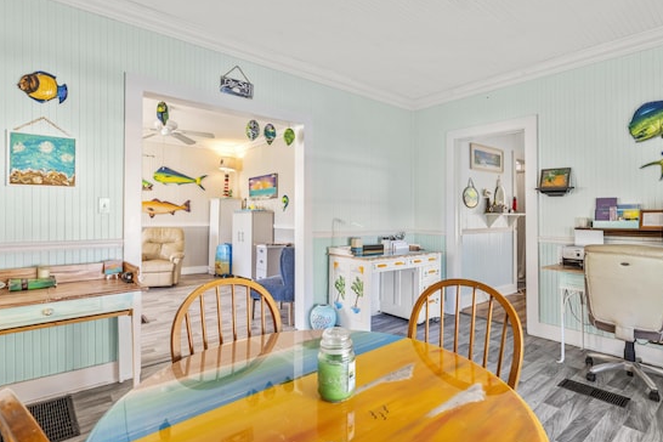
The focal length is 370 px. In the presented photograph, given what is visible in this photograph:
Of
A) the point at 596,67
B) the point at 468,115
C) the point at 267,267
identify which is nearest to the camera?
the point at 596,67

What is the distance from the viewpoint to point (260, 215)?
6714 mm

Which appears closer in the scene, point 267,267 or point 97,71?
point 97,71

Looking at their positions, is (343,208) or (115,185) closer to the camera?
(115,185)

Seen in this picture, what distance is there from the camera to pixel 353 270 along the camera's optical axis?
3.86 m

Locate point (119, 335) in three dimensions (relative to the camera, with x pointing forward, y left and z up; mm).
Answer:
(2876, 1580, -860)

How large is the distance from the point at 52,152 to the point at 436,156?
3906mm

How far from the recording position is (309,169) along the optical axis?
13.0 feet

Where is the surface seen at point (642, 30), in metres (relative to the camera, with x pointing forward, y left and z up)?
(3.00, -2.62, 1.60)

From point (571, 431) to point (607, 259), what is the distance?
118cm

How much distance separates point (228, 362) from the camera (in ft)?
4.35

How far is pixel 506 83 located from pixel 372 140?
1.62 m

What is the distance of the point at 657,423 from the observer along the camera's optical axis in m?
2.14

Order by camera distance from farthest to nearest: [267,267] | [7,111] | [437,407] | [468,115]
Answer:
[267,267] → [468,115] → [7,111] → [437,407]

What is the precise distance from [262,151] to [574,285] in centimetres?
579

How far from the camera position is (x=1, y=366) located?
253 cm

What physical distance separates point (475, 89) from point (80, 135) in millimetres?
3908

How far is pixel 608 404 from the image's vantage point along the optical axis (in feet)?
7.75

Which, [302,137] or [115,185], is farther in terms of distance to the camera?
[302,137]

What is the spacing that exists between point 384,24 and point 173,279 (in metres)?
5.32

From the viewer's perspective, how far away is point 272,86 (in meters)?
3.74

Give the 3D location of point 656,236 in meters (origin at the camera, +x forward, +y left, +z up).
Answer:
(2.97, -2.71, -0.13)

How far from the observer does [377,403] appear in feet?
3.34
